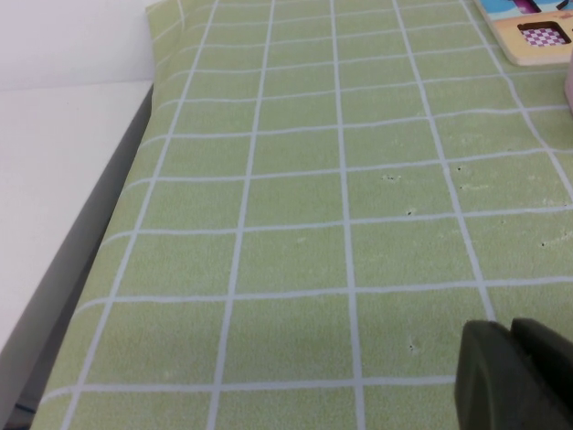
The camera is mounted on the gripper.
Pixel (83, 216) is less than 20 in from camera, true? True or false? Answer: True.
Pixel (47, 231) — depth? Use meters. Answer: 0.334 m.
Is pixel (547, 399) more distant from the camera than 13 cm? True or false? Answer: False.
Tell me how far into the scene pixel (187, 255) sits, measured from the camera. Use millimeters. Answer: 255 mm.
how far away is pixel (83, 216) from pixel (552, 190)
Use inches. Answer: 10.4 in.
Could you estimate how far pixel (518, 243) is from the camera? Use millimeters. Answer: 234 mm.
